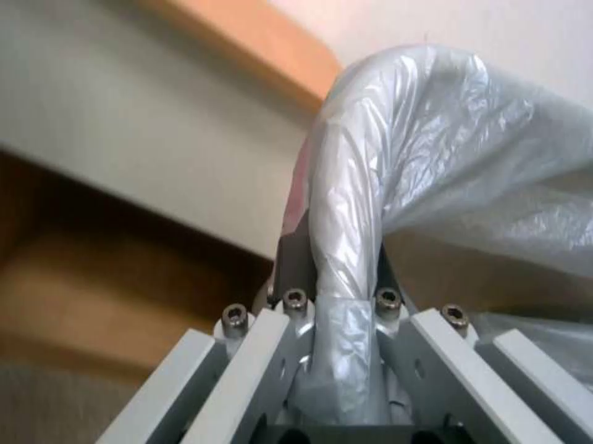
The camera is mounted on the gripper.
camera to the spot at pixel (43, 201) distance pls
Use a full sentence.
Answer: In this image, the depth of the spot at pixel (43, 201) is roughly 46.3 centimeters.
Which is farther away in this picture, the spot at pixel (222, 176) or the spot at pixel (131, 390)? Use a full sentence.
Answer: Looking at the spot at pixel (222, 176) and the spot at pixel (131, 390), the one further back is the spot at pixel (131, 390).
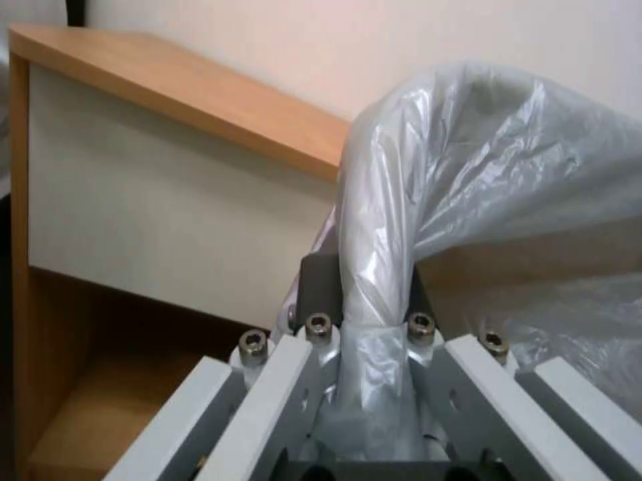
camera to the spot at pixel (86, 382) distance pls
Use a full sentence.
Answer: In this image, the depth of the spot at pixel (86, 382) is roughly 47.8 centimeters.
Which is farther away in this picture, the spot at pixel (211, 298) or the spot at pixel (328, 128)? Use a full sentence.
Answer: Looking at the spot at pixel (211, 298) and the spot at pixel (328, 128), the one further back is the spot at pixel (328, 128).
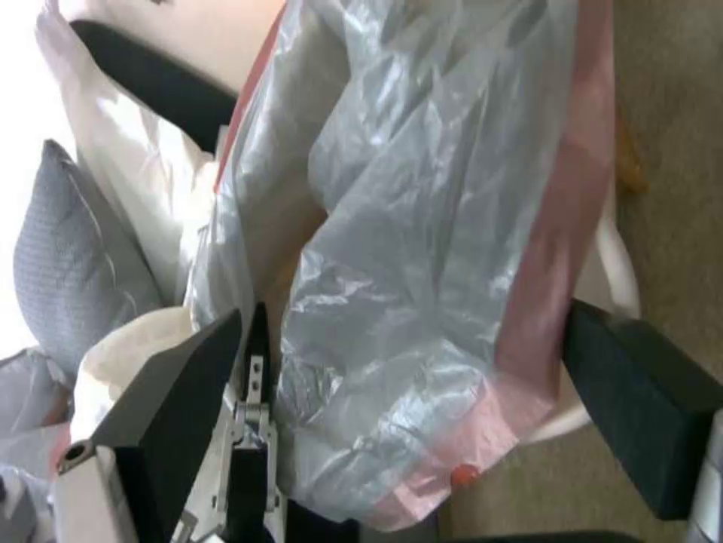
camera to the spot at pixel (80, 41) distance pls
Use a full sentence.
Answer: In this image, the depth of the spot at pixel (80, 41) is roughly 63.7 centimeters.
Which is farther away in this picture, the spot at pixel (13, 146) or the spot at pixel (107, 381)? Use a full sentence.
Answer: Looking at the spot at pixel (13, 146) and the spot at pixel (107, 381), the one further back is the spot at pixel (13, 146).
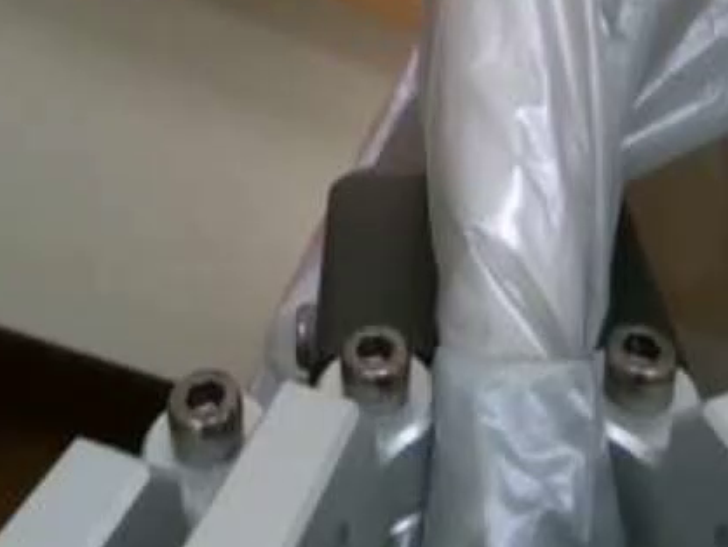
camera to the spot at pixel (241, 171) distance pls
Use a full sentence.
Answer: In this image, the depth of the spot at pixel (241, 171) is roughly 31.4 centimeters.
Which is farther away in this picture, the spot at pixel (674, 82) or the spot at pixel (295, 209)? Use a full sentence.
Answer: Looking at the spot at pixel (674, 82) and the spot at pixel (295, 209), the one further back is the spot at pixel (295, 209).
